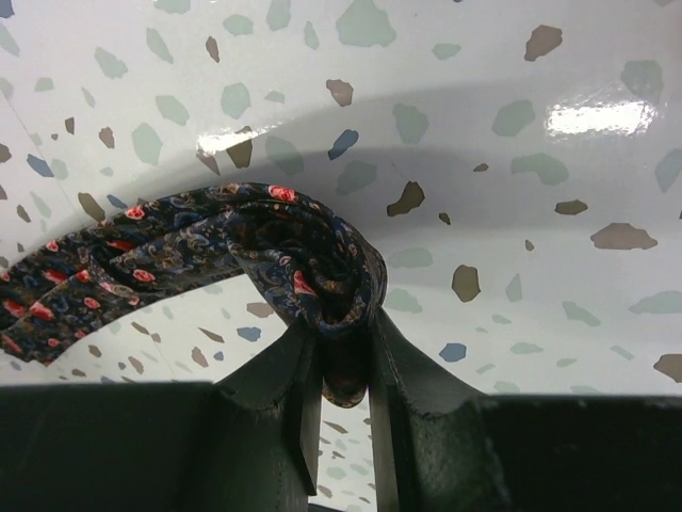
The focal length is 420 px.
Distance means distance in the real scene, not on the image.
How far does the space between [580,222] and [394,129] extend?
0.077m

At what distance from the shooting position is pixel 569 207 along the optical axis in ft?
0.498

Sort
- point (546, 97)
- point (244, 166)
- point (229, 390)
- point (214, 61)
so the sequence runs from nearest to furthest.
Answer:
point (229, 390) → point (546, 97) → point (214, 61) → point (244, 166)

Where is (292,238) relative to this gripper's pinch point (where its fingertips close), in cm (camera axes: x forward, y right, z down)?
(1.3, -2.1, -2.7)

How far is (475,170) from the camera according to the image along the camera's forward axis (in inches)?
6.06

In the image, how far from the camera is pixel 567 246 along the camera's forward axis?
161 millimetres

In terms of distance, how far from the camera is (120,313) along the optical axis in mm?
271

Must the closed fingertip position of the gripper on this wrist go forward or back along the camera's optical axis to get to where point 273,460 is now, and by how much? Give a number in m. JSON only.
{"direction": "back", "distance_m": 0.093}

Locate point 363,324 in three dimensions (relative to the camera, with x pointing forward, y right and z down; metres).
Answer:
(0.123, 0.004, 0.018)

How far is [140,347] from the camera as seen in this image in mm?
306

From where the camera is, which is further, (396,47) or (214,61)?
(214,61)

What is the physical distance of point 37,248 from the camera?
0.269 m

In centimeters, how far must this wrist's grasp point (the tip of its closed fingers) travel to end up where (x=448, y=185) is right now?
6.3

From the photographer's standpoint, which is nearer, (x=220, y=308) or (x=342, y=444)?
(x=220, y=308)

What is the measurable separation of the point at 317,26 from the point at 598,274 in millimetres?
140

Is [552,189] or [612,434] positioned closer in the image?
[612,434]

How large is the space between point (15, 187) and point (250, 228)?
0.169 metres

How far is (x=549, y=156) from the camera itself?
143mm

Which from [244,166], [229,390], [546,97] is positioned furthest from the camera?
[244,166]

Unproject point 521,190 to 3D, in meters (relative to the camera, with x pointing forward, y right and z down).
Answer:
(0.153, 0.063, -0.026)

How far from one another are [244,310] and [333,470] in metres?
0.170

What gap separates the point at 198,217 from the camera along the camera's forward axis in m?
0.193

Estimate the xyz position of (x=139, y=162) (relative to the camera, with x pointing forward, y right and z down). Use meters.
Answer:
(0.200, -0.101, -0.048)

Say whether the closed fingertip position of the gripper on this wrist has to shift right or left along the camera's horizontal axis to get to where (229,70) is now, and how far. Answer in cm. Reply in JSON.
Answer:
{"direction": "left", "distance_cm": 4.4}

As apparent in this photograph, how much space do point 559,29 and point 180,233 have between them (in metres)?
0.168

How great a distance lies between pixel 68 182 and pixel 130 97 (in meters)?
0.077

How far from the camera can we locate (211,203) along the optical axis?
186mm
